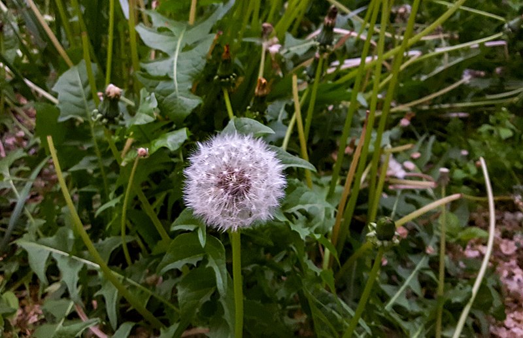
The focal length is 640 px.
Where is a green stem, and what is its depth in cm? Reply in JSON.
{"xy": [91, 245], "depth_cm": 32.6}
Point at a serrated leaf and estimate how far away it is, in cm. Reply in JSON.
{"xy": [74, 93], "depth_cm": 39.2}
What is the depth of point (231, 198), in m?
0.265
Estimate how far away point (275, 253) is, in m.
0.364
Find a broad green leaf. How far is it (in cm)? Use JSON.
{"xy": [176, 80], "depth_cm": 36.2}
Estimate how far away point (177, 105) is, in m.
0.355
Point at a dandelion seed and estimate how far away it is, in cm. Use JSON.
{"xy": [234, 182], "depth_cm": 26.7}
